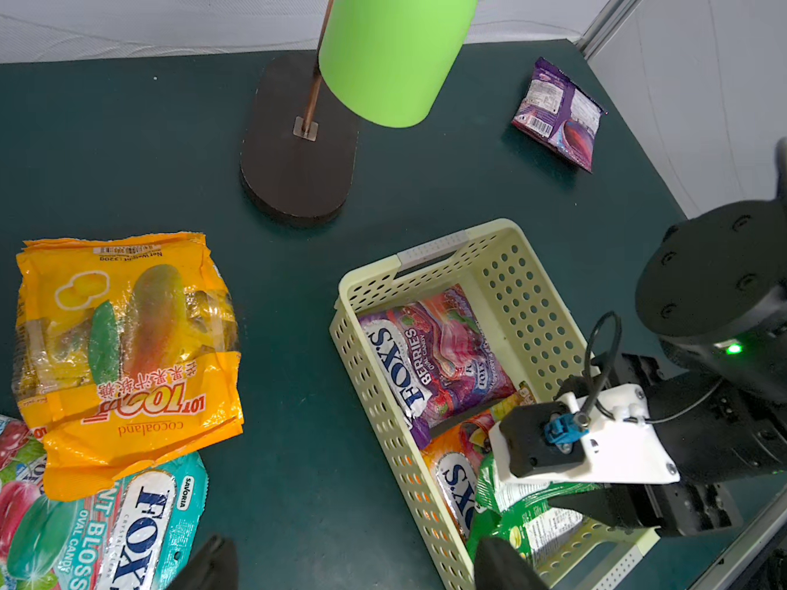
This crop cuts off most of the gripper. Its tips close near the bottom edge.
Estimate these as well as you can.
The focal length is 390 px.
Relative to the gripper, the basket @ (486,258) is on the right.
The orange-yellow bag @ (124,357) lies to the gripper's left.
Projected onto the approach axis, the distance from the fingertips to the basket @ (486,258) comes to thirty-five centimetres.
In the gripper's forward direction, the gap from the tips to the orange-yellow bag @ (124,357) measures eighteen centimetres.
